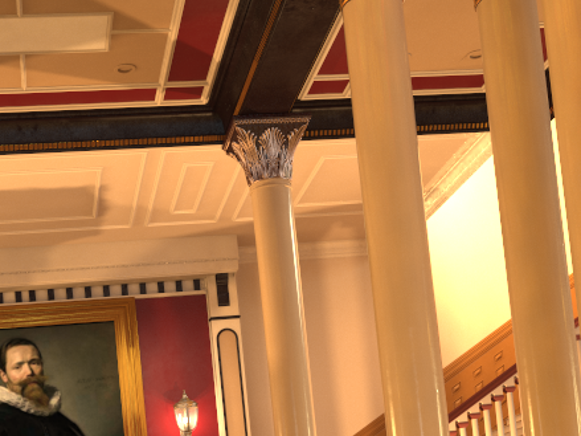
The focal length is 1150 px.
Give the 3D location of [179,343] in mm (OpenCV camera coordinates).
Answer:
(-1376, 1552, 14477)

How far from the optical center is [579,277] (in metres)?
6.04

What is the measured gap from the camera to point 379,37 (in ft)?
23.0

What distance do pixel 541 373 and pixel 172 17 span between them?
13.2 feet

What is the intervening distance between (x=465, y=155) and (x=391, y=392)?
267 inches

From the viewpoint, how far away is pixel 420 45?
9962 millimetres

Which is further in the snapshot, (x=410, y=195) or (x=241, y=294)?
(x=241, y=294)

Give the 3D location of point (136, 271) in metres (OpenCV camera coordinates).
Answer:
(-1.87, 0.64, 14.28)

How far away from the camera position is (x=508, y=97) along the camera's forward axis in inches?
279

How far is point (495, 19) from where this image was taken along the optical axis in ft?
23.8

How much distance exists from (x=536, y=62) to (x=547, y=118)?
329 millimetres

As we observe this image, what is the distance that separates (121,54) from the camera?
9406mm

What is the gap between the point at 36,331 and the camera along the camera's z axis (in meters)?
14.2

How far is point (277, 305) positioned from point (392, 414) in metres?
3.40

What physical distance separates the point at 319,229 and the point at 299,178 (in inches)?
80.3

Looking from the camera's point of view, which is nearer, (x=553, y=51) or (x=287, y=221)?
(x=553, y=51)

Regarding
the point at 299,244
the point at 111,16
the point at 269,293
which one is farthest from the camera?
the point at 299,244

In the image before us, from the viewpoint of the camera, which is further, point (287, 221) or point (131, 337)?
point (131, 337)

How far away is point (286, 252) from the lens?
32.4 ft

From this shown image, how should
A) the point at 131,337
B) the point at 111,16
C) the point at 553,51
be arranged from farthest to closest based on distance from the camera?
the point at 131,337 → the point at 111,16 → the point at 553,51

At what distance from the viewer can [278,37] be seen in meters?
8.78

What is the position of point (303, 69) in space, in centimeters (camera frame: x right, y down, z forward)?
(8, -109, 934)

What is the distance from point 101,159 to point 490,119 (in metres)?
5.46
